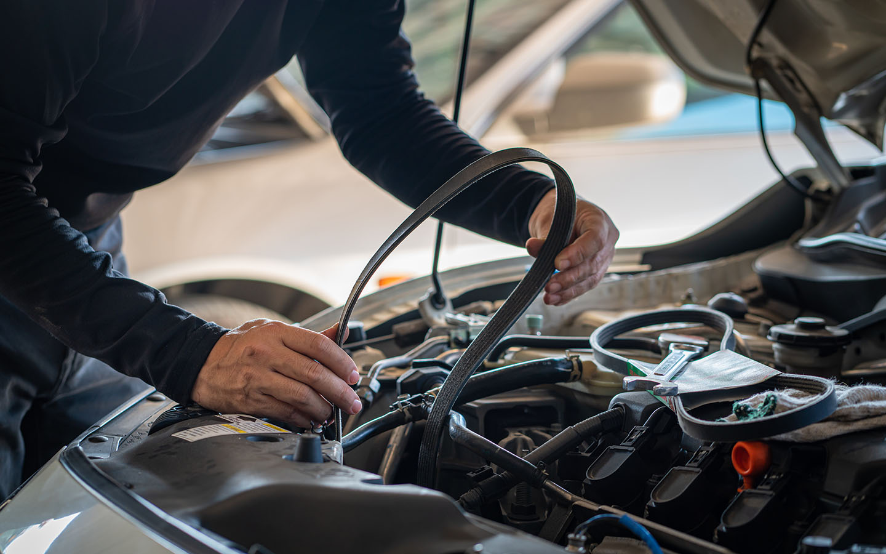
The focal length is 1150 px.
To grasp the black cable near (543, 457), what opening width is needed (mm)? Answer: ~17 mm
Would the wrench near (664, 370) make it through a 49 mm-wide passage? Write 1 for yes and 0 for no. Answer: 1
